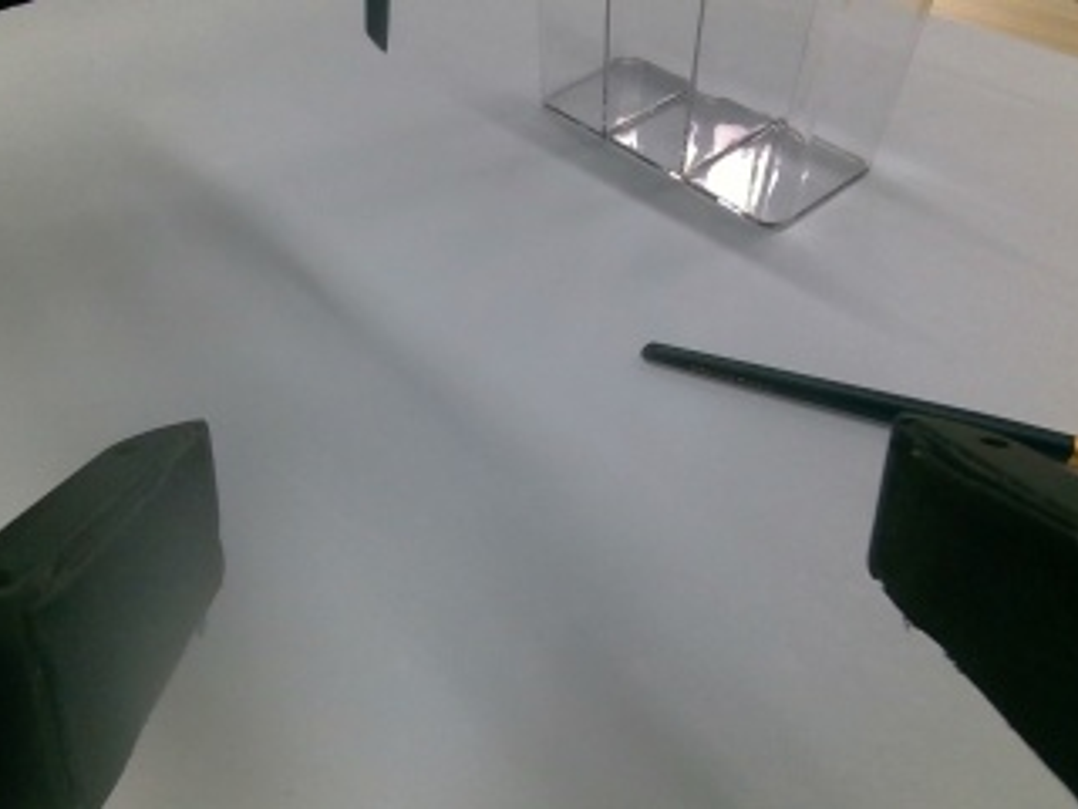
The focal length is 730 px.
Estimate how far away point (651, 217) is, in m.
0.264
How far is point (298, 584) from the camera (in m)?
0.185
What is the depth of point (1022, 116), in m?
0.279
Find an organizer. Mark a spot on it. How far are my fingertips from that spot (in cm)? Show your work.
Where the fingertips would meet: pixel (538, 445), depth ≈ 11.2 cm
Organizer: pixel (736, 92), depth ≈ 23.1 cm
Ahead = object depth - fingertip depth = 23.1 - 11.2 = 11.9 cm
Right of the fingertips ≈ 7.2 cm
Down from the fingertips ≈ -10.5 cm
Straight-line distance = sqrt(ahead^2 + right^2 + down^2) = sqrt(11.9^2 + 7.2^2 + (-10.5)^2) = 17.4 cm
